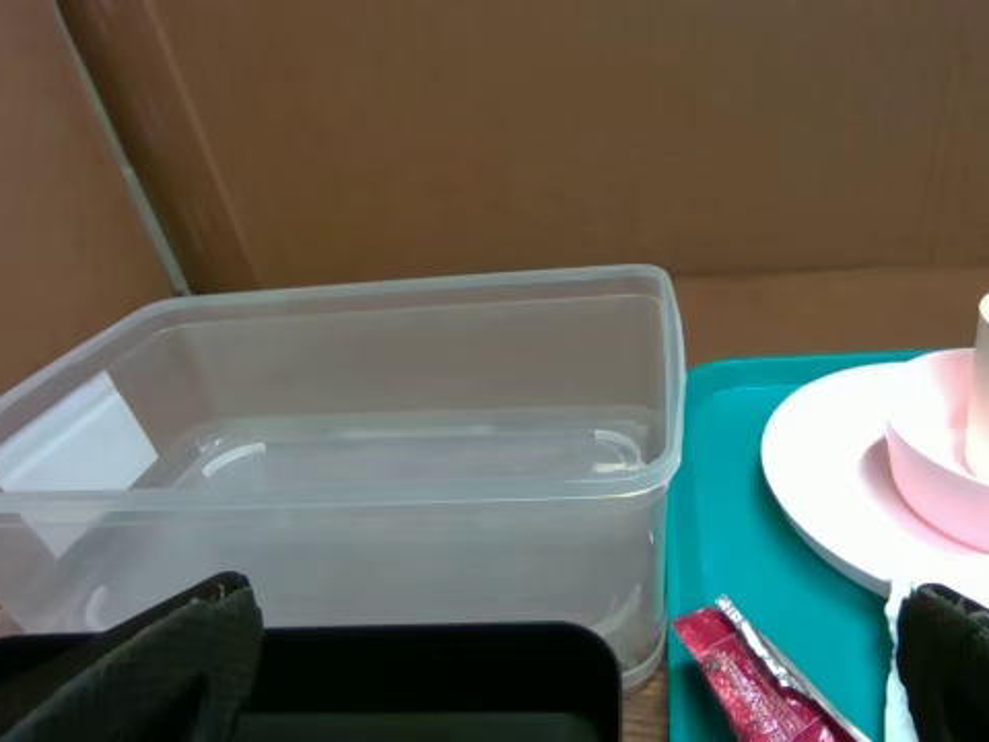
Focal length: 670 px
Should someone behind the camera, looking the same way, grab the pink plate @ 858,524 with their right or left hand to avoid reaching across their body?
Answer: right
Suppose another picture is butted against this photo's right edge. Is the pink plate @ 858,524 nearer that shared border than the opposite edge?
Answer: yes
